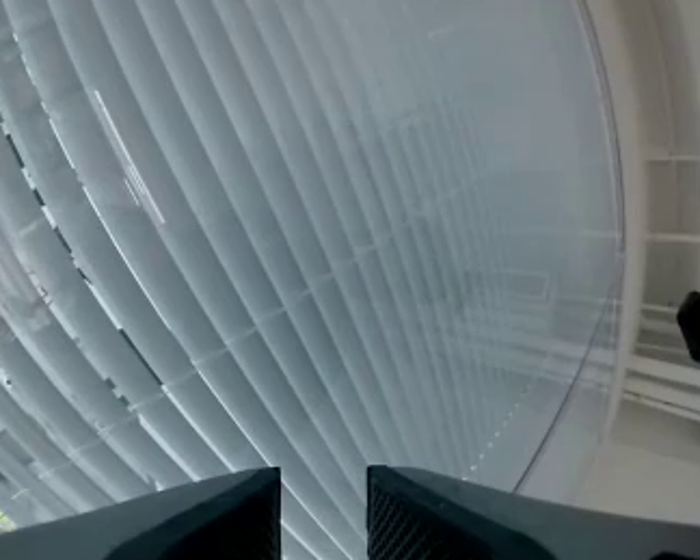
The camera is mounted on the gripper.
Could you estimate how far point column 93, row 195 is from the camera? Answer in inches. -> 5.1
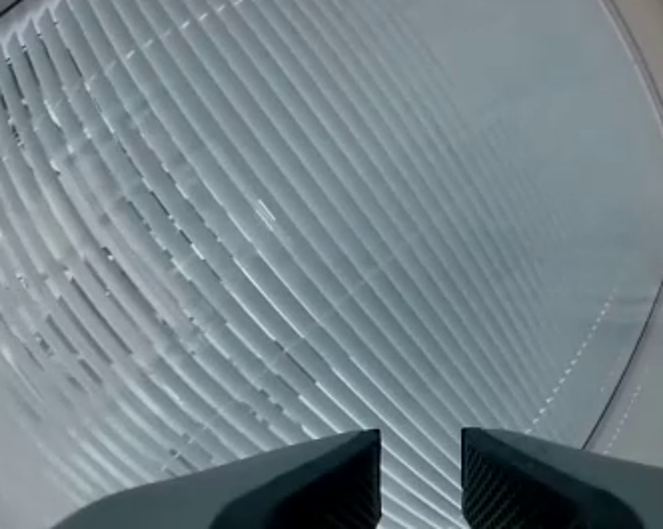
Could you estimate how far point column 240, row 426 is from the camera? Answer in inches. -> 10.9
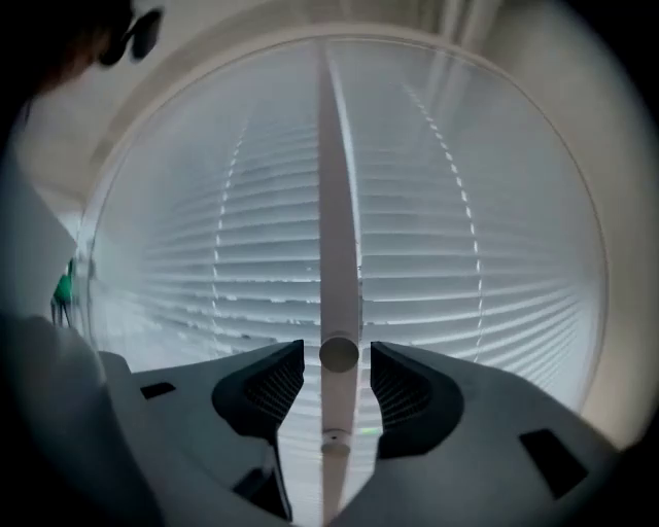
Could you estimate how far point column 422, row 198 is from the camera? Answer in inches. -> 6.2
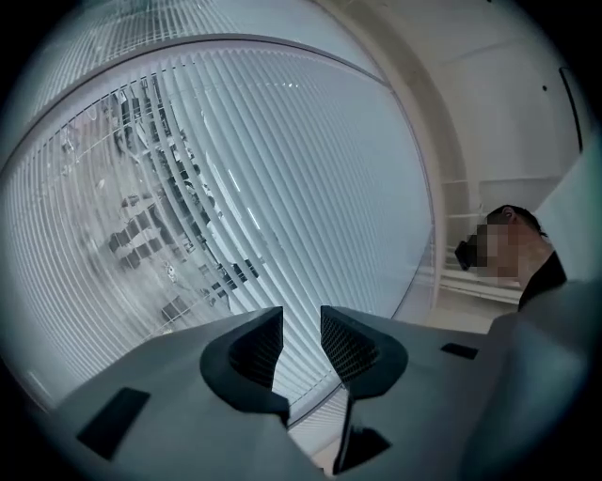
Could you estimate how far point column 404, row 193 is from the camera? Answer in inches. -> 19.8
